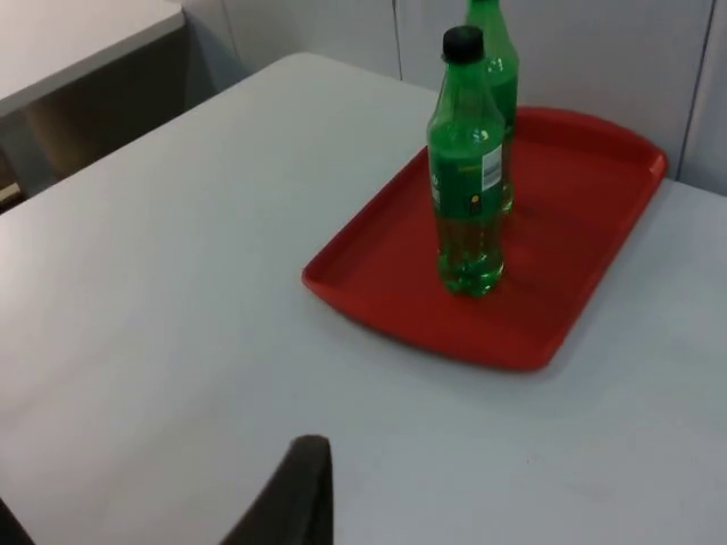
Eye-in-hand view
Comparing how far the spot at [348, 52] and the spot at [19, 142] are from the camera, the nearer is the spot at [348, 52].
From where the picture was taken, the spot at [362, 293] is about 673mm away.
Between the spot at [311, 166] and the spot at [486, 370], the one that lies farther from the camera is the spot at [311, 166].
